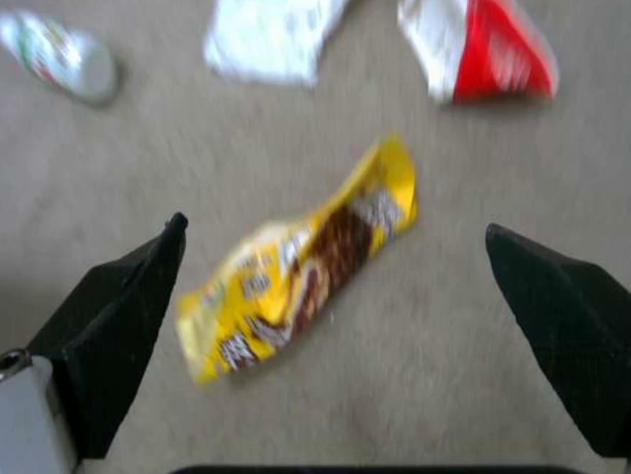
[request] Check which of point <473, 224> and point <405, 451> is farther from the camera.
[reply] point <473, 224>
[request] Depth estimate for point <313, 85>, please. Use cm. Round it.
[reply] 30 cm
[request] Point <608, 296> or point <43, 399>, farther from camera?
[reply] point <608, 296>
